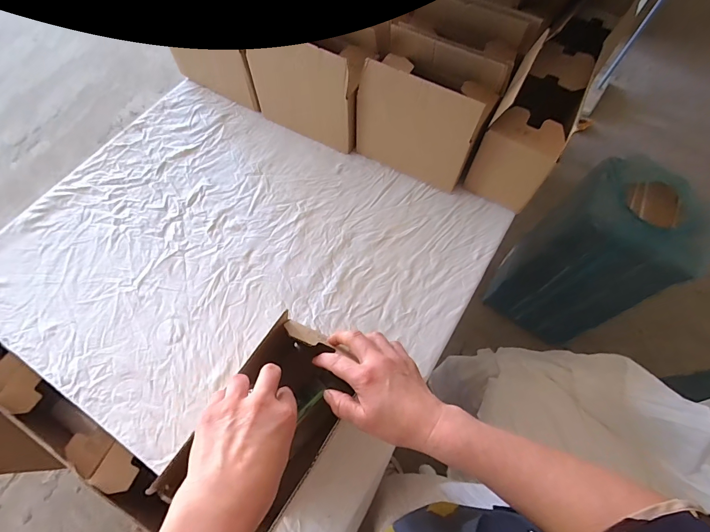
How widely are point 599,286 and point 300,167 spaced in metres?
0.91

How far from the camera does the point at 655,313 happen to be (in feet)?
4.24

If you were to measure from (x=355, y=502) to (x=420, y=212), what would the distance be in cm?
53.3

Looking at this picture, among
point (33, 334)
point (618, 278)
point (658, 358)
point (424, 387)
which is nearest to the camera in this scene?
point (424, 387)

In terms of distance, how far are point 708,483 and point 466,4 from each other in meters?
0.98

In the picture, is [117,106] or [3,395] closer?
[3,395]

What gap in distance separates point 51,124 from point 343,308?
1905 millimetres

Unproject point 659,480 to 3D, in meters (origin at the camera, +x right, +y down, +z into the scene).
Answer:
(0.588, 0.414, 0.722)

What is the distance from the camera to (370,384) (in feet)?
1.22

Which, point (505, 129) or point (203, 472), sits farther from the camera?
point (505, 129)

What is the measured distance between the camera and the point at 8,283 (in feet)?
2.23

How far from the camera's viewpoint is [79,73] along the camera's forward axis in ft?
6.10

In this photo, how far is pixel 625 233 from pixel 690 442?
0.51 metres

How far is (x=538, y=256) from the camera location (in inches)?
45.03

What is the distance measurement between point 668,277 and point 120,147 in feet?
4.51

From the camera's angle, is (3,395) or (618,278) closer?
(3,395)

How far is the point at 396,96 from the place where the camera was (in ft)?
2.20

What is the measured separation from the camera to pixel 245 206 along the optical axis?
768 millimetres

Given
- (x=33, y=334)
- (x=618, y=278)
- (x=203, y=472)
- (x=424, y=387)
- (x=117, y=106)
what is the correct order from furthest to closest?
(x=117, y=106), (x=618, y=278), (x=33, y=334), (x=424, y=387), (x=203, y=472)

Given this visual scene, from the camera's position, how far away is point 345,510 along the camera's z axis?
1.787ft

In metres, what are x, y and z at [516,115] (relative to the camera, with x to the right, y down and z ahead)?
(0.292, -0.272, 0.676)

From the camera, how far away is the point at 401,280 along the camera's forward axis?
27.80 inches

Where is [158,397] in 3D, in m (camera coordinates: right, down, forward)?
(-0.318, 0.213, 0.605)
